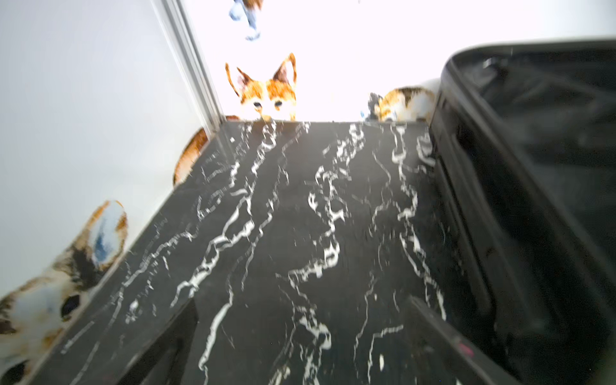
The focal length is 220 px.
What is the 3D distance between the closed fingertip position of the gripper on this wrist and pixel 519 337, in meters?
0.124

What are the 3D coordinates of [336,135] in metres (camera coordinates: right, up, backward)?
(0.062, 0.089, -0.389)

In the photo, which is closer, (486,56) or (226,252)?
(226,252)

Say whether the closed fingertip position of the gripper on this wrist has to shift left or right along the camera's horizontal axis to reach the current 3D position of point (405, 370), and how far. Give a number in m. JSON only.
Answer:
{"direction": "right", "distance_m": 0.080}

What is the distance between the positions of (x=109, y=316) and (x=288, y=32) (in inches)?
17.74

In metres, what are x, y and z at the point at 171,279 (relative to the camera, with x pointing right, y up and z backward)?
(-0.140, -0.092, -0.232)

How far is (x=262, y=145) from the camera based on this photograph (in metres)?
0.387

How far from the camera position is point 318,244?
24.5cm

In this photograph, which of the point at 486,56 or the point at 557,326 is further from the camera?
the point at 486,56

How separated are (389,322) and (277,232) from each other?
0.467 ft

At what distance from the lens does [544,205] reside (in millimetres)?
120

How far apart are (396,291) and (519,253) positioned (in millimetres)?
101

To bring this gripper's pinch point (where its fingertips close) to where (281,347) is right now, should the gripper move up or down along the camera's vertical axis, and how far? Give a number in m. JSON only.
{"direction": "down", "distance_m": 0.076}

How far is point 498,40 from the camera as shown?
340 millimetres

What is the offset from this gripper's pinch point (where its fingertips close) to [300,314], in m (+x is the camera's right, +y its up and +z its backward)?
(-0.002, -0.058, -0.103)

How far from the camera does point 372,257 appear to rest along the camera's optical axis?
229 millimetres

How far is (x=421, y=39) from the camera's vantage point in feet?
1.186

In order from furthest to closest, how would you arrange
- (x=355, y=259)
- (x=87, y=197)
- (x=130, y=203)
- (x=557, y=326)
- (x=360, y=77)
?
(x=360, y=77) → (x=130, y=203) → (x=87, y=197) → (x=355, y=259) → (x=557, y=326)

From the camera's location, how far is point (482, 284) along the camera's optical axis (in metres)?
0.165

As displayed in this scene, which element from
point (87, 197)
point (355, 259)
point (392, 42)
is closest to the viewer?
point (355, 259)

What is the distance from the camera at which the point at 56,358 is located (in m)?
0.190

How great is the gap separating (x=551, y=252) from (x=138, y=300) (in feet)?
1.068

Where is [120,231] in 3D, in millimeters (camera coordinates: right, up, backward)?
(-259, -58, -308)

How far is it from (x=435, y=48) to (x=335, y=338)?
1.426 ft

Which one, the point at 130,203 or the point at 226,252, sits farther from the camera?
the point at 130,203

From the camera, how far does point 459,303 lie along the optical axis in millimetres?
193

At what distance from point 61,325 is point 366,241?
35.6 cm
